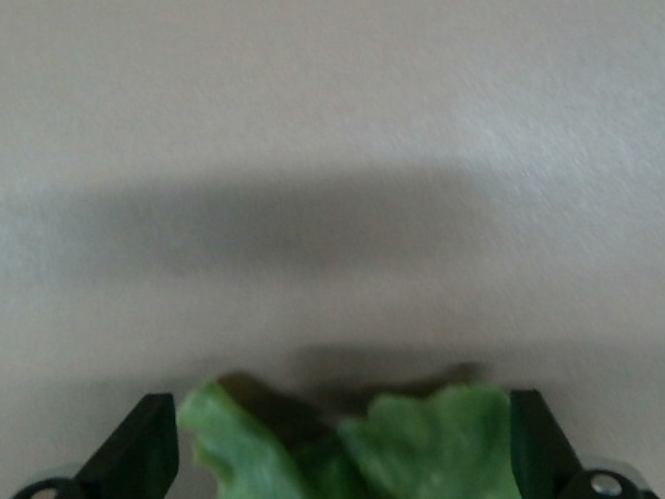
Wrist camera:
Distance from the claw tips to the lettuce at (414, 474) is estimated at 3 cm.
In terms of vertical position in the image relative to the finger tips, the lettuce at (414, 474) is further down.
